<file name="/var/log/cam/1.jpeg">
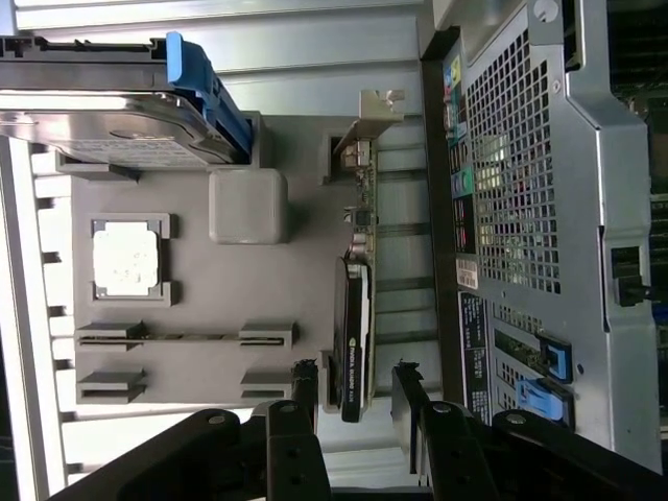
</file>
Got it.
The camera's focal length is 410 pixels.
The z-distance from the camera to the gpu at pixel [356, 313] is 222 mm.
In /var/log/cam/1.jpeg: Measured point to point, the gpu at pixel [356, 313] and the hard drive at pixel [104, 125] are 147 mm apart.
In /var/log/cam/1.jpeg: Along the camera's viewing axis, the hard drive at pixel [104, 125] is 170 mm out.
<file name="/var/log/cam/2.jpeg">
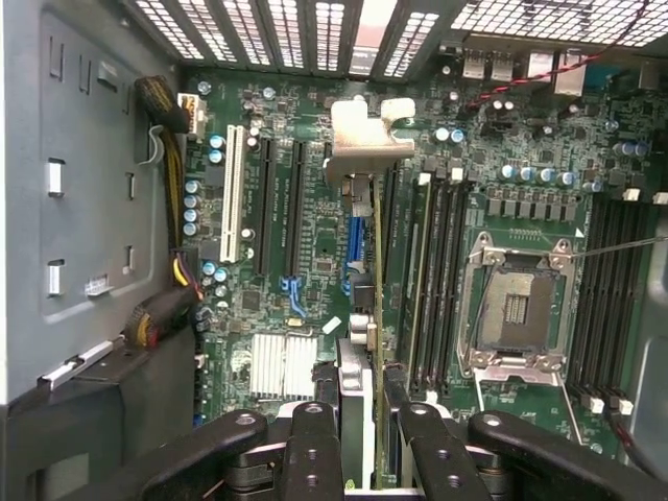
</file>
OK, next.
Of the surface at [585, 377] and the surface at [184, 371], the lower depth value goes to the surface at [184, 371].
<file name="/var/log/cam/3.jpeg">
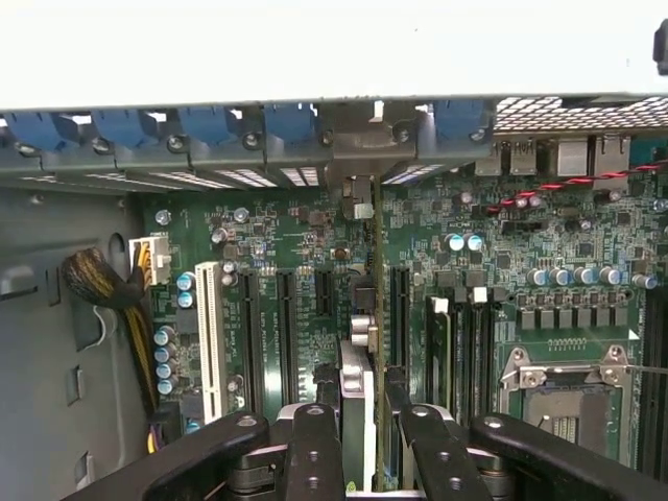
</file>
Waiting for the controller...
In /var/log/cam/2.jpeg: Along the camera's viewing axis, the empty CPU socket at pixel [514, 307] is 283 mm out.
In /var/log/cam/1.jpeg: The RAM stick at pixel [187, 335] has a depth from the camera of 289 mm.
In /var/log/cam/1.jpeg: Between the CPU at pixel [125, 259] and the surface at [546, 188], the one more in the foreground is the surface at [546, 188].
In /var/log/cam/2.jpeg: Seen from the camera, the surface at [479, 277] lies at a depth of 280 mm.
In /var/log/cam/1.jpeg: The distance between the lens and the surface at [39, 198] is 299 mm.
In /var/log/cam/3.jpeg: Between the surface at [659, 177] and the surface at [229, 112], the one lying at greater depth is the surface at [659, 177].
